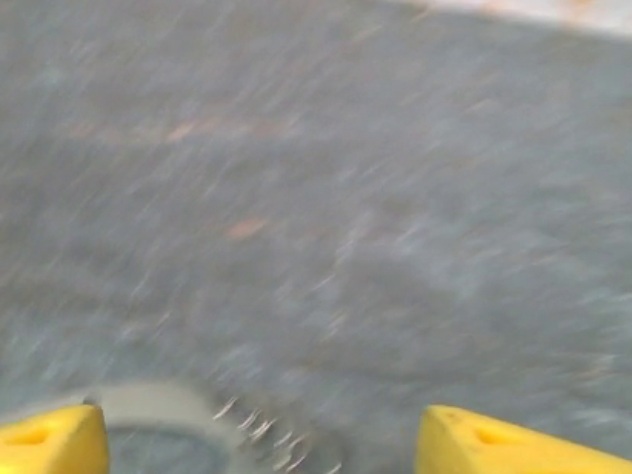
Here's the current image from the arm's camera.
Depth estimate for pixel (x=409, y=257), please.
about 34.0 cm

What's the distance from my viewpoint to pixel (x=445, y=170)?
about 39.4 cm

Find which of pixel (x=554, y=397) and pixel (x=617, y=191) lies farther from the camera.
pixel (x=617, y=191)

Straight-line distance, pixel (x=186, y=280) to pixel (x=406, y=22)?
about 34.2 cm

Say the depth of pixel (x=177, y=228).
about 35.6 cm

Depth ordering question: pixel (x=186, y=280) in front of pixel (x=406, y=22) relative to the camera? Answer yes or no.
yes

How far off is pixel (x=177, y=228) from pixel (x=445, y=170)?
about 17.4 cm

